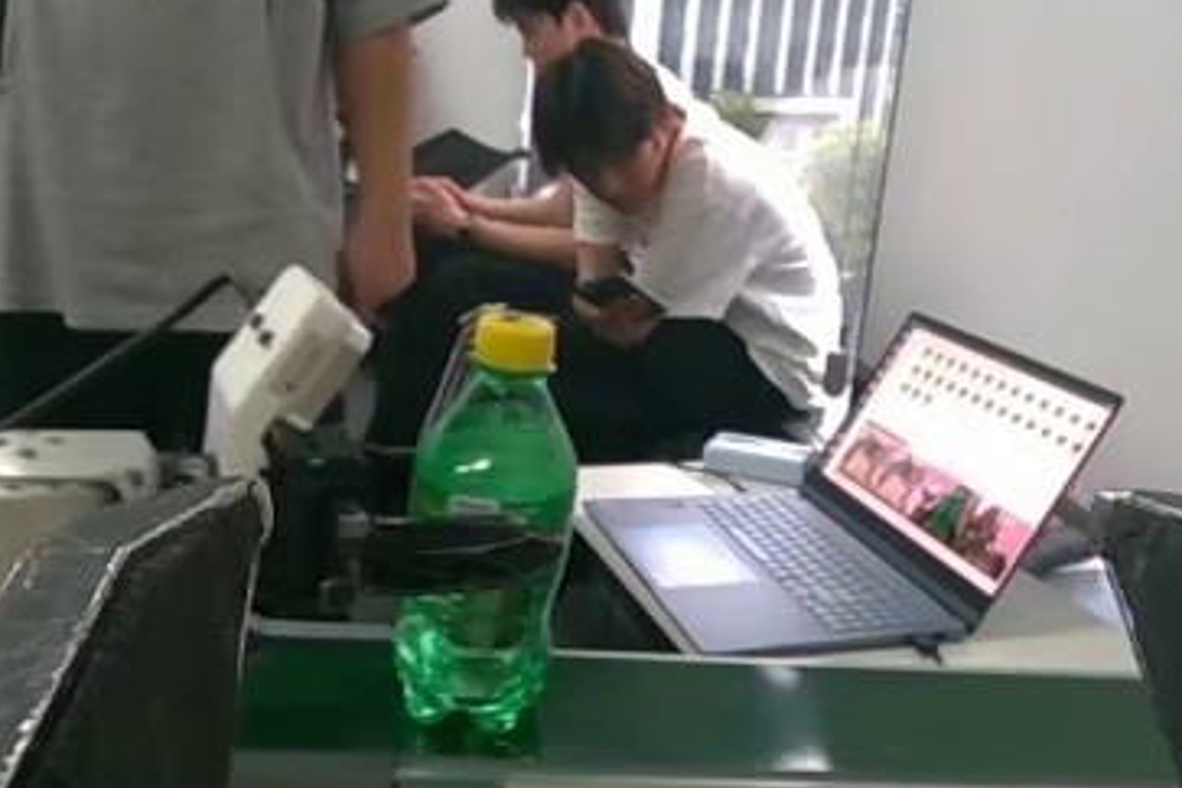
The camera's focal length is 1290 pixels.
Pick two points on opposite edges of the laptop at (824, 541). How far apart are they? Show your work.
True span: about 40.6 cm
Edges: (678, 625), (1094, 388)
Span in pixels = sqrt((1094 - 678)^2 + (625 - 388)^2) = 479 px
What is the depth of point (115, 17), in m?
1.06
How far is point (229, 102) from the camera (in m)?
1.10
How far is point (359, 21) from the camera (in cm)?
116.6
